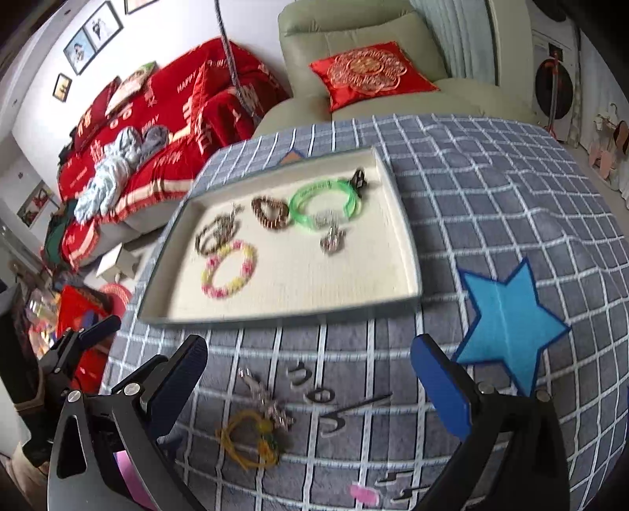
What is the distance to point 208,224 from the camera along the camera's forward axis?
1.082ft

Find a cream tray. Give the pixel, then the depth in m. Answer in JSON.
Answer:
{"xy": [405, 232], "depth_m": 0.190}

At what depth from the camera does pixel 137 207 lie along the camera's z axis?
3.447ft

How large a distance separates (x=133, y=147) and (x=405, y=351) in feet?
5.772

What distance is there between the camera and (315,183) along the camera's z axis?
28.9 cm

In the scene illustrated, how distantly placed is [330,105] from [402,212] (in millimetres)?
806

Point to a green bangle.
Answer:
(324, 203)

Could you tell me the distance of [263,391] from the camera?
6.97 inches

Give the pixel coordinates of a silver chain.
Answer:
[267,401]

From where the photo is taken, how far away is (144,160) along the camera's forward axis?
3.633 ft

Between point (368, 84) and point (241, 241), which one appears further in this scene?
point (368, 84)

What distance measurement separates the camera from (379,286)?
0.660 ft

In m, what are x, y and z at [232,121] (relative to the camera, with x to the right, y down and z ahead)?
(-0.289, -0.561, 0.769)

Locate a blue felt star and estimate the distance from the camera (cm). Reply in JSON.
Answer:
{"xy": [507, 322], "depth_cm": 14.5}

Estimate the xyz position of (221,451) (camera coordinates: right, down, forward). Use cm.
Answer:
(-7.5, 15.8, 15.5)

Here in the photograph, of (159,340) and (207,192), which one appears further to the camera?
(207,192)

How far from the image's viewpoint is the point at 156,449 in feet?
0.128

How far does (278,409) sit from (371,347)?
89 mm

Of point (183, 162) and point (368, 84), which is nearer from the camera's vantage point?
point (368, 84)

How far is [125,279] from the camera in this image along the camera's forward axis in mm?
1346

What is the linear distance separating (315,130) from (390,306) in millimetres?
387

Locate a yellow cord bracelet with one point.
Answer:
(250, 438)
